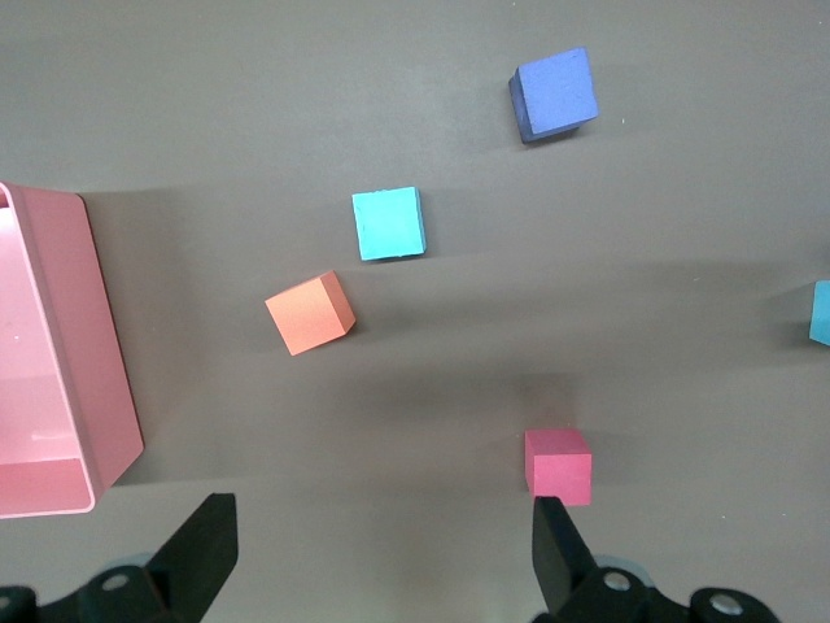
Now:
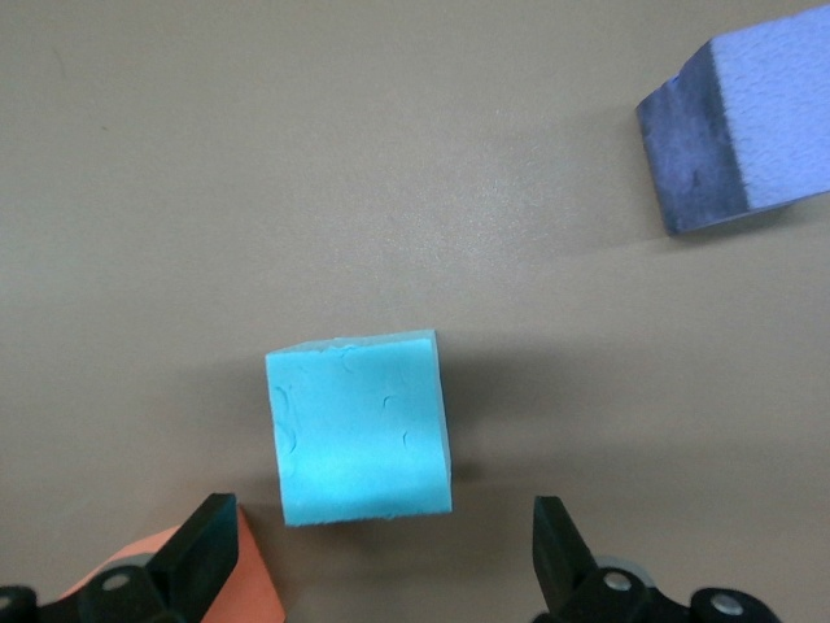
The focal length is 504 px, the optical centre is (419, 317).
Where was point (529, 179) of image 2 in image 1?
[459, 118]
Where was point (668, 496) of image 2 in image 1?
[523, 263]
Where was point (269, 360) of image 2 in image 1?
[353, 196]
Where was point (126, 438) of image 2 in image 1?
[281, 243]
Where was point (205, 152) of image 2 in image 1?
[310, 108]
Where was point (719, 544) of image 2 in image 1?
[545, 283]
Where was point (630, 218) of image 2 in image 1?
[506, 135]
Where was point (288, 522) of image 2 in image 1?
[362, 258]
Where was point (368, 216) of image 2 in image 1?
[386, 137]
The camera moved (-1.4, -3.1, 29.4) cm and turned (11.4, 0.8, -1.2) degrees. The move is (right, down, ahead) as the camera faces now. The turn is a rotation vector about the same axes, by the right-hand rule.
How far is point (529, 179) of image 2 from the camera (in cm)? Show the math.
Same point in image 1: (459, 118)
Lens distortion: small
Without the rotation = (459, 118) rotated by (-11.4, -0.8, 1.2) degrees = (453, 228)
Parallax in x = 453 - 529 = -76 px
Pixels from centre = 453 - 419 = 34 px
Depth = (focal length * move right - pixels from centre * move ahead) / parallax = (504 * (-1.4) - 34 * 29.4) / (-76) = (-705.6 - 999.6) / (-76) = -1705.2 / (-76) = 22.4 cm
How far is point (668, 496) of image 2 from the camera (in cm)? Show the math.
Same point in image 1: (523, 263)
Lens distortion: small
Without the rotation = (523, 263) rotated by (-11.4, -0.8, 1.2) degrees = (516, 366)
Parallax in x = 516 - 668 = -152 px
Pixels from centre = 516 - 419 = 97 px
Depth = (focal length * move right - pixels from centre * move ahead) / parallax = (504 * (-1.4) - 97 * 29.4) / (-152) = (-705.6 - 2851.8) / (-152) = -3557.4 / (-152) = 23.4 cm
